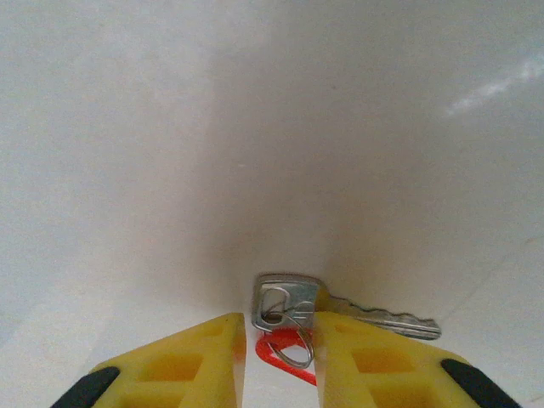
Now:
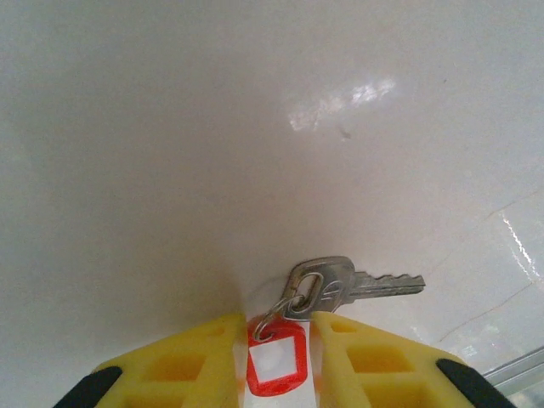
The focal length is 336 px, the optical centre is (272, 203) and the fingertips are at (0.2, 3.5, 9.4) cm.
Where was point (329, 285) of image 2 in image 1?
[299, 304]
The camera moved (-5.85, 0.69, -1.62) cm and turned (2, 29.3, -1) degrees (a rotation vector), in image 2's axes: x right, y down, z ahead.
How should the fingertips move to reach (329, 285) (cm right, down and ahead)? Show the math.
Same point in image 1: (299, 304)
Lens distortion: small
Without the rotation = (299, 304) rotated by (-2, -29.3, 1) degrees = (114, 327)
Shift in x = 114 - 329 = -215 px
Pixels from centre = 114 - 272 = -158 px
Depth = (focal length * move right - pixels from centre * move ahead) / shift = (336 * (-5.85) - (-158) * (-1.62)) / (-215) = (-1965.6 - 255.96) / (-215) = -2221.56 / (-215) = 10.3 cm
Right of the camera = (x - centre x) * depth / focal length = (329 - 272) * 10.3 / 336 = 1.7 cm
Down from the camera = (y - centre y) * depth / focal length = (285 - 203) * 10.3 / 336 = 2.5 cm
From the fingertips = (right, down, depth) - fingertips = (1.7, 2.5, 10.3) - (0.2, 3.5, 9.4) = (1.5, -1.0, 0.9) cm
Between the fingers? maybe
